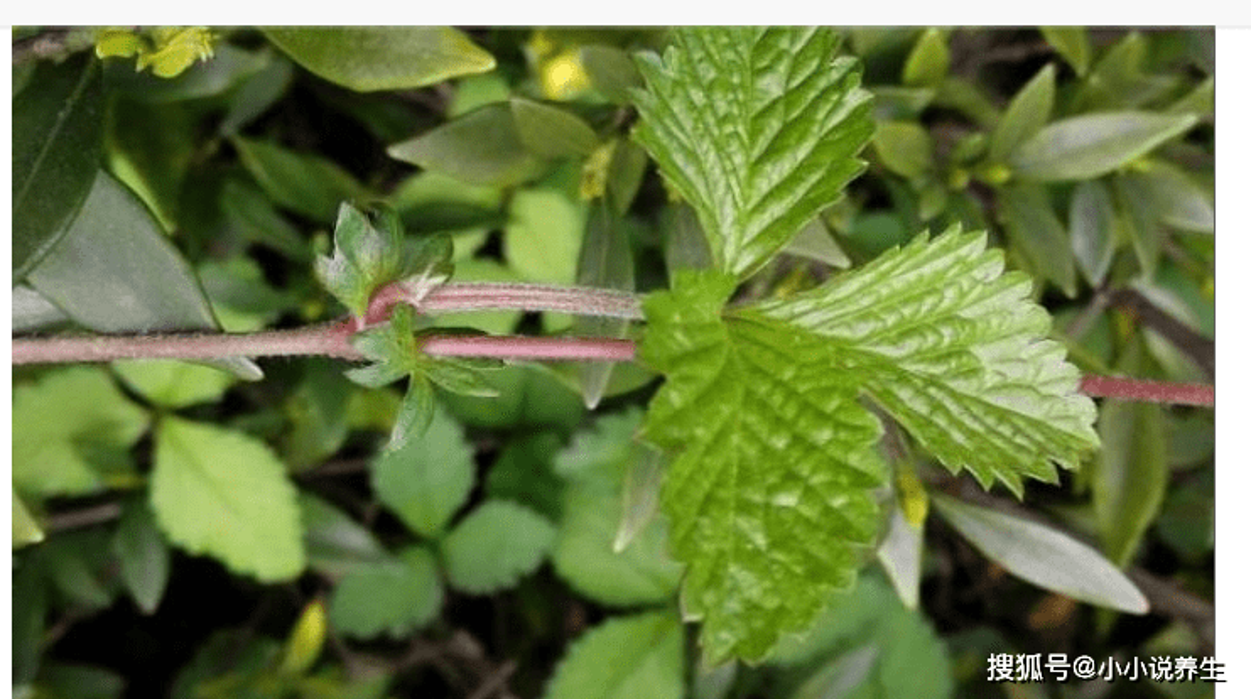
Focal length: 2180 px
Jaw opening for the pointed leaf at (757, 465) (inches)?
0.9 in

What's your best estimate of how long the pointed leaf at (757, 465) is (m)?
0.040 m

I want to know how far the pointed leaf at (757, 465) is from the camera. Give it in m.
0.243 m

